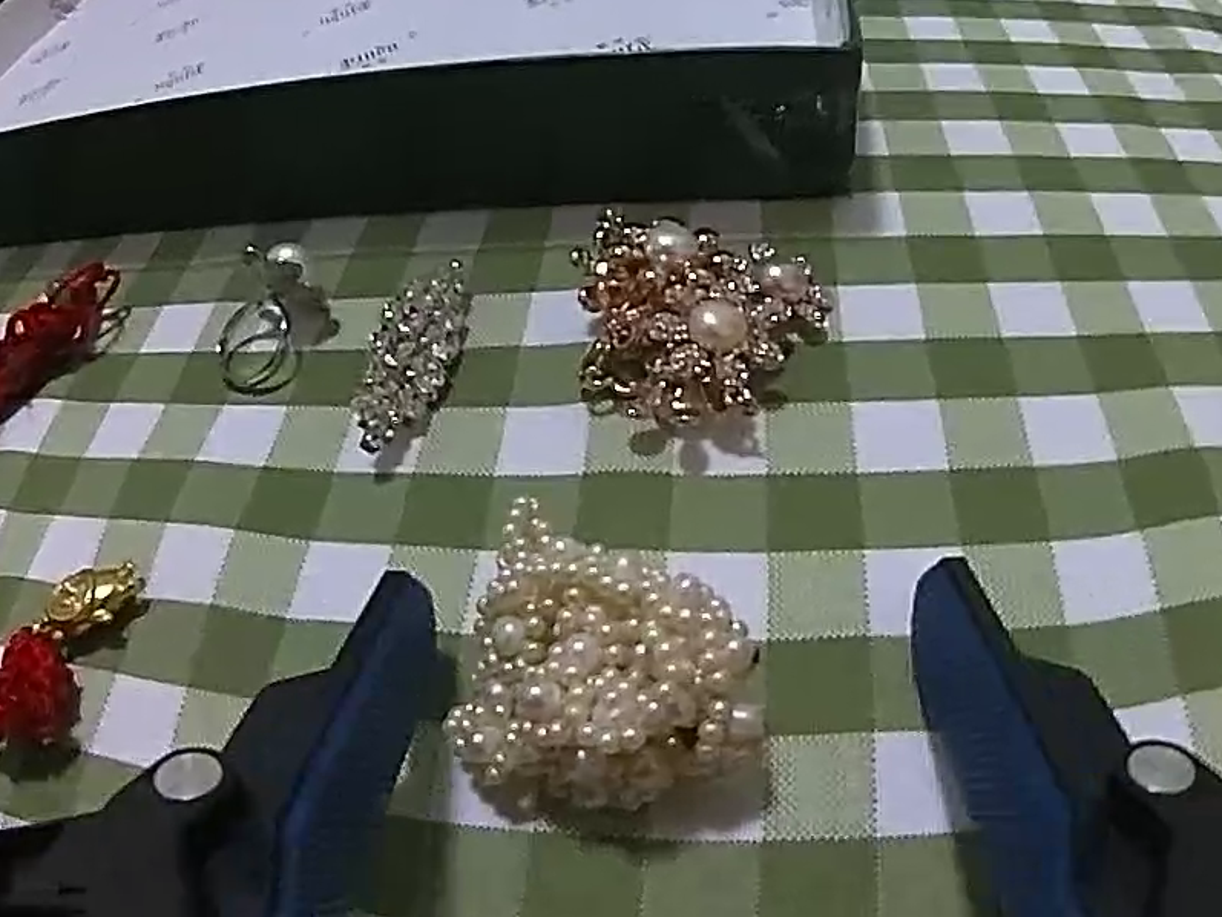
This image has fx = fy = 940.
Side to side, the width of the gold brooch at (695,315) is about 3.7 cm.
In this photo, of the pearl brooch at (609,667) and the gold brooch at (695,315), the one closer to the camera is the pearl brooch.
